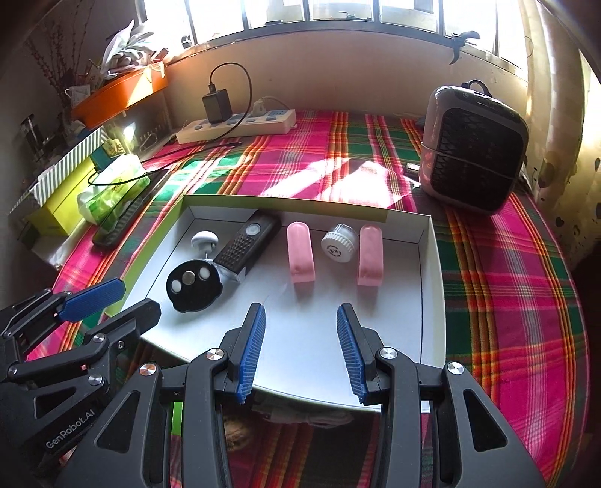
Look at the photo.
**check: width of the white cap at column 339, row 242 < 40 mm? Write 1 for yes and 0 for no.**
1

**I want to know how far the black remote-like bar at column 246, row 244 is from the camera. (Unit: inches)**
It's 7.1 in away.

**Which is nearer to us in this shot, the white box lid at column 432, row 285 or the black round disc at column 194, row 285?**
Closer: the white box lid

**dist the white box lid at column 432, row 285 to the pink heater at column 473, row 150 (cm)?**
Best guess: 14.2 cm.

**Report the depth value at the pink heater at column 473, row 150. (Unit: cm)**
Approximately 15.8 cm.

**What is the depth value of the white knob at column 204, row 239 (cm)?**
That's 18.9 cm.

